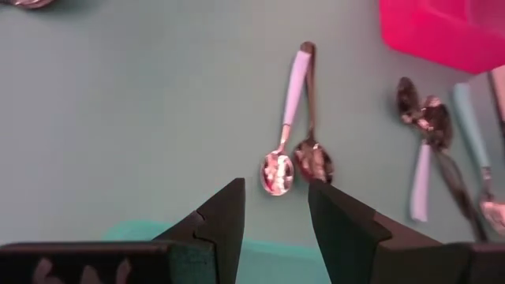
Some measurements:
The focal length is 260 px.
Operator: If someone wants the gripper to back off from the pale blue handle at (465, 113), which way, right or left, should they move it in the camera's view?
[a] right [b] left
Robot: [b]
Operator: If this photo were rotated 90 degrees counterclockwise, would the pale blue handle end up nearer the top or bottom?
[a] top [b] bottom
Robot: [a]
